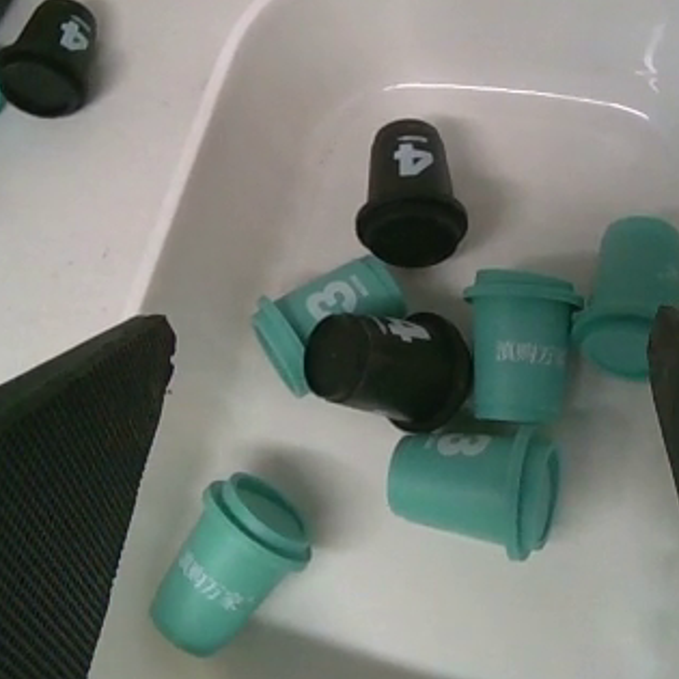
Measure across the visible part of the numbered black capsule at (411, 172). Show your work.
Real size ~ 5.1 cm
Edge pixels: (411, 119), (411, 266)
Size in pixels = 266 - 119 = 147 px
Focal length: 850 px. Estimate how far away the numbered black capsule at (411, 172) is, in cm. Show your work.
Depth = focal length * real size / size in pixels = 850 * 5.1 / 147 = 29.5 cm
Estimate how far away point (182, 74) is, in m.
0.35
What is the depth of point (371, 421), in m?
0.27
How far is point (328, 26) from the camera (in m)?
0.29
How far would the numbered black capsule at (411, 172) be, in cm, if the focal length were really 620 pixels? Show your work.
Depth = focal length * real size / size in pixels = 620 * 5.1 / 147 = 21.5 cm
